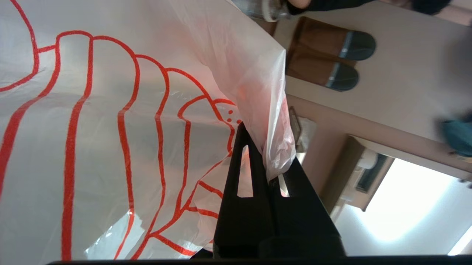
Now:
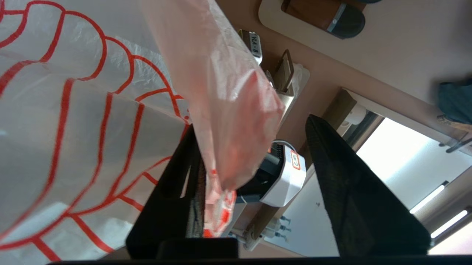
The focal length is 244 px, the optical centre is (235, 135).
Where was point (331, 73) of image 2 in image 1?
[336, 122]
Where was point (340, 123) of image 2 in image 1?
[352, 169]
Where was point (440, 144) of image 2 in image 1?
[460, 180]
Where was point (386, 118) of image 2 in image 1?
[397, 159]
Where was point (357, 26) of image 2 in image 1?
[353, 80]
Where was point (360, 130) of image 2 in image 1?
[374, 173]
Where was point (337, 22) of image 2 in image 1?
[334, 78]
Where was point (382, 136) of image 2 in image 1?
[398, 177]
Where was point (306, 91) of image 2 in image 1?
[316, 141]
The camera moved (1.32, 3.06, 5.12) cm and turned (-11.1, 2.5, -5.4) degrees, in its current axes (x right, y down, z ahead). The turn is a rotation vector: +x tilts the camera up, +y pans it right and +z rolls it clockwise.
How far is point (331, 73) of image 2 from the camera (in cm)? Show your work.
Same point in image 1: (336, 122)
Lens distortion: small
Without the rotation = (336, 122) rotated by (11.1, -2.5, 5.4) degrees = (329, 84)
Disparity in y = 84 - 73 = 11 px
Pixels from centre = 84 - 135 = -51 px
Depth = (focal length * move down - pixels from centre * move ahead) / disparity = (244 * 3.06 - (-51) * 5.12) / 11 = (746.64 - (-261.12)) / 11 = 1007.76 / 11 = 91.6 cm
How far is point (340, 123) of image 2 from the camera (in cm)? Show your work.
Same point in image 1: (352, 169)
Lens distortion: small
Without the rotation = (352, 169) rotated by (11.1, -2.5, 5.4) degrees = (336, 131)
Disparity in y = 131 - 123 = 8 px, too small to triangulate
Estimated depth ≈ 89.4 cm
